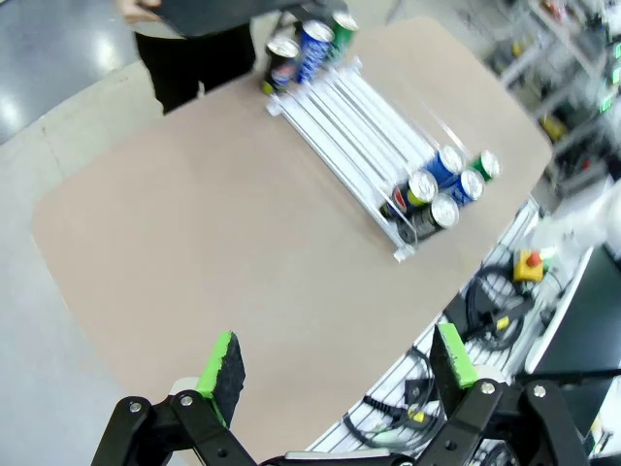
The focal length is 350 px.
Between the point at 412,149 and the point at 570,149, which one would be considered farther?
the point at 570,149

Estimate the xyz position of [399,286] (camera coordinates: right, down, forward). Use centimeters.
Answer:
(15.7, 8.7, 59.9)

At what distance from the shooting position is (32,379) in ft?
3.365

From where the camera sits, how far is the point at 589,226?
69.0 cm

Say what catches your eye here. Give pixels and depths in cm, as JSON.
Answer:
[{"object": "rack", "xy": [359, 116], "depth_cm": 68.0}]

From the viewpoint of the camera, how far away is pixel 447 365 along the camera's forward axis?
0.111 meters

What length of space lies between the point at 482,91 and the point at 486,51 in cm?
229.0

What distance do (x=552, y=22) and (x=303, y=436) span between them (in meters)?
2.251

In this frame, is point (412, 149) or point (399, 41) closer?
point (412, 149)

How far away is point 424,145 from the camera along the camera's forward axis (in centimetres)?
70.2

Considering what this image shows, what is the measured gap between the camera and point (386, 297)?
0.587m

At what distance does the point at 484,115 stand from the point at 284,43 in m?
0.566

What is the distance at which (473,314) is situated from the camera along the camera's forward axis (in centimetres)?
76.9

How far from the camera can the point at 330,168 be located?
0.631 metres

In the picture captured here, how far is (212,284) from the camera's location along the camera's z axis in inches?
20.54

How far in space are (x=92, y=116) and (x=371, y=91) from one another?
1442 mm

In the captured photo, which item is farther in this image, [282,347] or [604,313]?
[604,313]

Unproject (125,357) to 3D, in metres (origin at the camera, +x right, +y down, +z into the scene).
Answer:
(-0.277, 0.181, 0.456)
